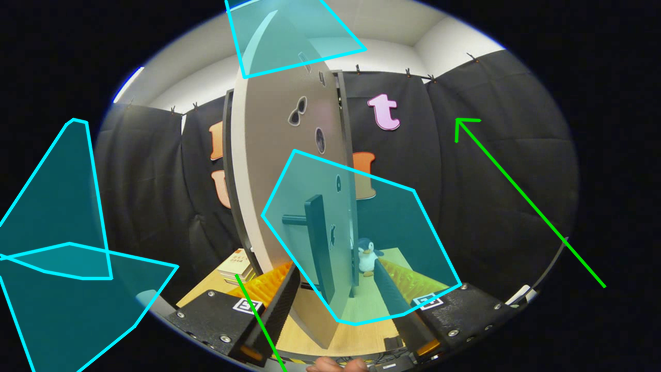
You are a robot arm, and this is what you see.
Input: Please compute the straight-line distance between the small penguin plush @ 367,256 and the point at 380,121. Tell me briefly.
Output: Best guess: 754 millimeters.
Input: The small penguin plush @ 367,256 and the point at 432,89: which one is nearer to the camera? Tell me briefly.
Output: The small penguin plush @ 367,256 is the nearer one.
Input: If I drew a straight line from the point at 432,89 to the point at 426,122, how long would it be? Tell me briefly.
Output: approx 310 millimeters
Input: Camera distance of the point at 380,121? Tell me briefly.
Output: Its depth is about 803 millimeters.
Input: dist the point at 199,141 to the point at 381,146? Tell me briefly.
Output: Best guess: 1141 millimeters.
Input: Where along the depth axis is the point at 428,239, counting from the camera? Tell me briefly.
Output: The depth is 876 millimeters.
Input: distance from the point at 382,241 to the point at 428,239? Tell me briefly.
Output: approx 298 millimeters
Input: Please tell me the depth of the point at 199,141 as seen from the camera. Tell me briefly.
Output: About 799 millimeters.
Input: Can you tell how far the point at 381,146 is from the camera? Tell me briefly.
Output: Roughly 823 millimeters from the viewpoint.
